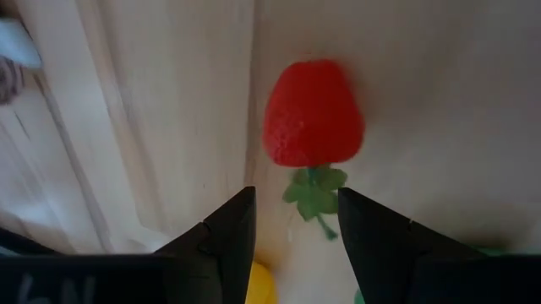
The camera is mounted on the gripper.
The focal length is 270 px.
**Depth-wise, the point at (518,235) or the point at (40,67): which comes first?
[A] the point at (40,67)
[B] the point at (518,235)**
[B] the point at (518,235)

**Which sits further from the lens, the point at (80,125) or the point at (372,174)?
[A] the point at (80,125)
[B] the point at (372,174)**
[A] the point at (80,125)

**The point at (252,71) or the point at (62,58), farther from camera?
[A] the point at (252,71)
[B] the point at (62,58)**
[B] the point at (62,58)

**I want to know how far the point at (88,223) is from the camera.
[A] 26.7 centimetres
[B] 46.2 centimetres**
[A] 26.7 centimetres

